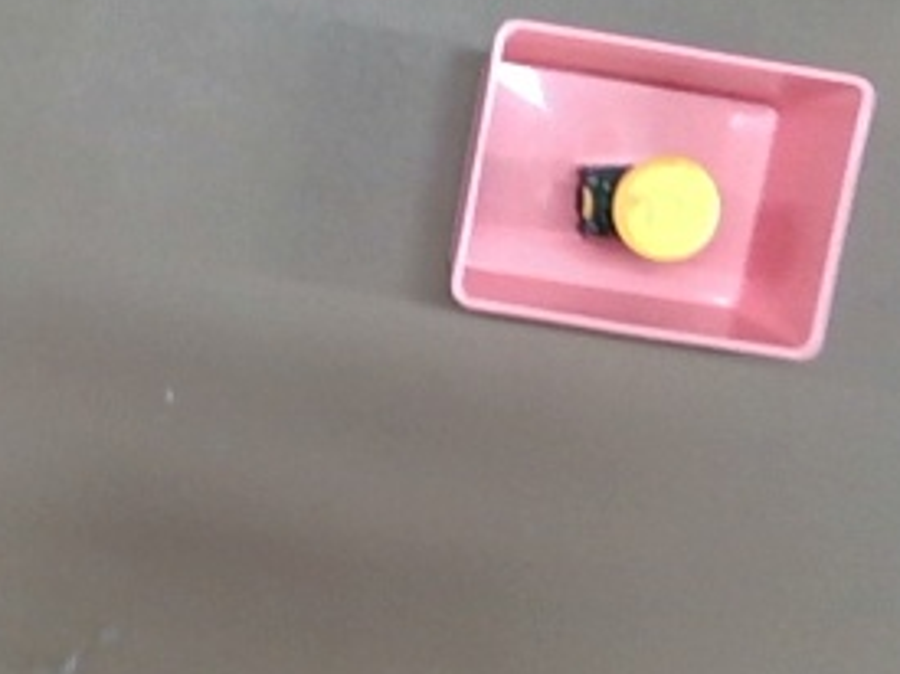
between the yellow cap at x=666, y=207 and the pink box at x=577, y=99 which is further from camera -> The pink box is the more distant one.
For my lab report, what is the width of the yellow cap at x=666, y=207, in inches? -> I'd put it at 1.4 inches.
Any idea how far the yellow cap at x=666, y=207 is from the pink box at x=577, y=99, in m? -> My estimate is 0.106 meters.
